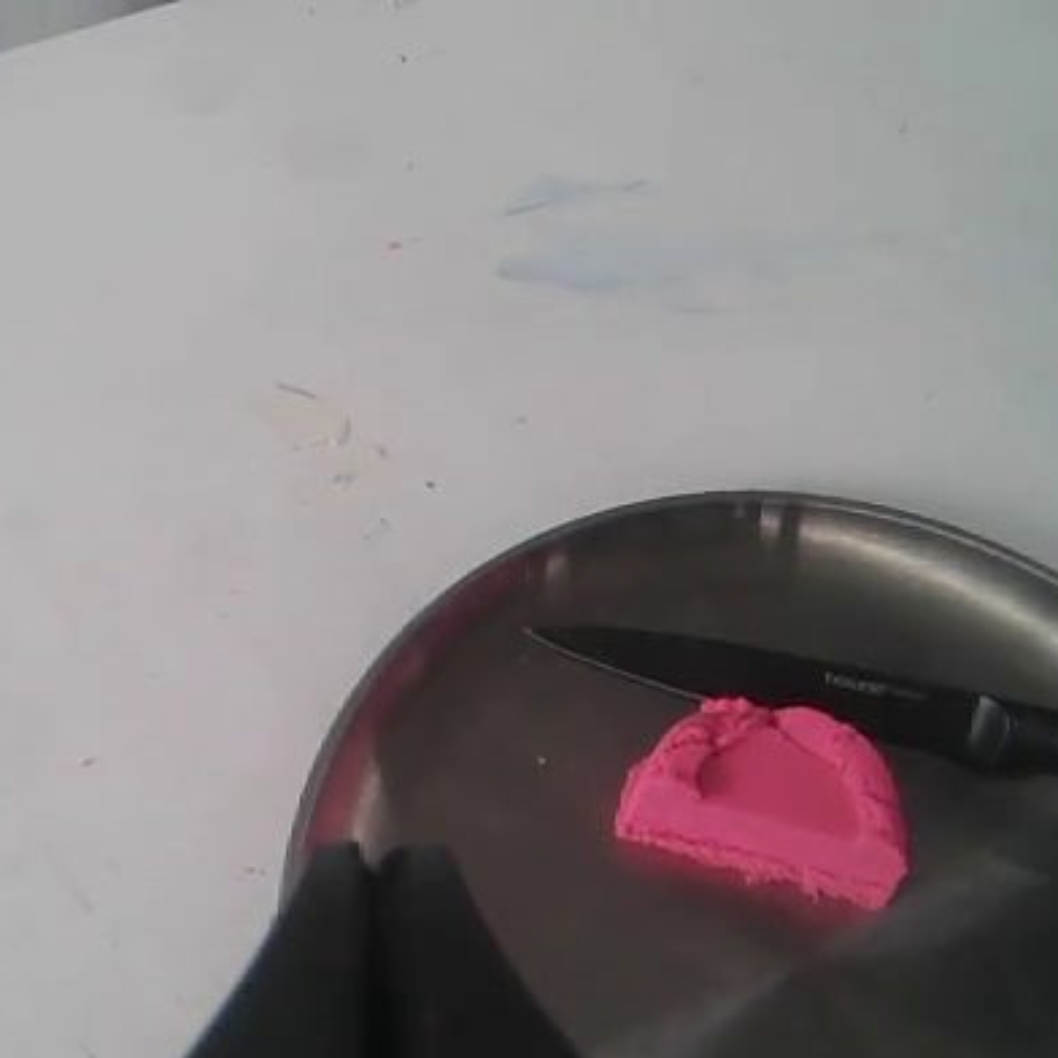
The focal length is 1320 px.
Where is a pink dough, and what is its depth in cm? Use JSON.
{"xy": [757, 794], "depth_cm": 33.7}
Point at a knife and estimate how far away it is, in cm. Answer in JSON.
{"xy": [997, 735], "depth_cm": 34.3}
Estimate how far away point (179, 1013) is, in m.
0.327
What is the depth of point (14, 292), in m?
0.477
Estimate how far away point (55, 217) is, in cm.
50.1
